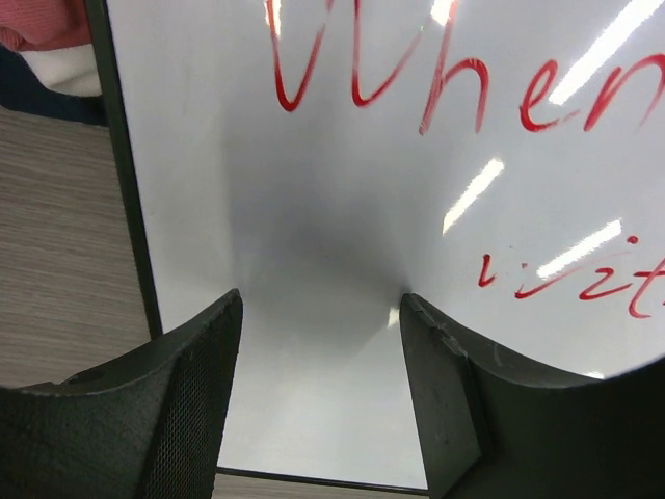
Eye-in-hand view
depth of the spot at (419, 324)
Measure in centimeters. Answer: Around 12.0 cm.
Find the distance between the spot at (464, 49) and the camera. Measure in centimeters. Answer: Depth: 10.2 cm.
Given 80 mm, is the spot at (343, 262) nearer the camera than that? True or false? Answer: false
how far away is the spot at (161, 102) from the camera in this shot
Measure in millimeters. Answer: Looks like 114 mm.
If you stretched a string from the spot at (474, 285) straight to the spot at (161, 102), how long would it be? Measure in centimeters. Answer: It comes to 11.5 cm.
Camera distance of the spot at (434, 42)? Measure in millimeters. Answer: About 102 mm from the camera.
